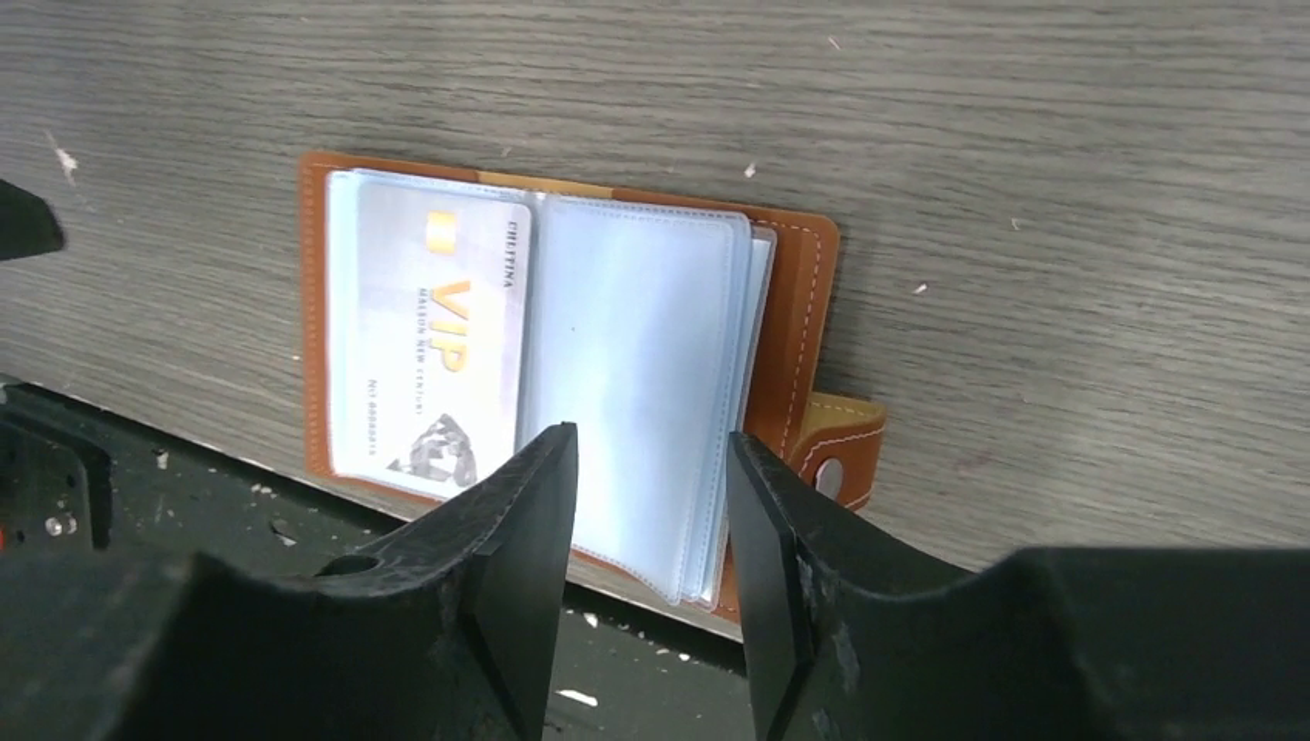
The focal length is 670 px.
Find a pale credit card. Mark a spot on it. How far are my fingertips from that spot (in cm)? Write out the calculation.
Where the fingertips would meet: pixel (645, 449), depth ≈ 14.9 cm
Pale credit card: pixel (444, 243), depth ≈ 18.7 cm
Forward = object depth - fingertip depth = 18.7 - 14.9 = 3.8 cm
Right of the fingertips ≈ -5.7 cm
Down from the fingertips ≈ -5.3 cm
Straight-line distance = √(forward² + right² + down²) = √(3.8² + (-5.7)² + (-5.3)²) = 8.7 cm
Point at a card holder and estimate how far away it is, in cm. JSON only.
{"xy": [821, 428], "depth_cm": 15.4}
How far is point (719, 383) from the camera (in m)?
0.15
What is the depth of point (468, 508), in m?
0.10
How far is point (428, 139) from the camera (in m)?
0.19
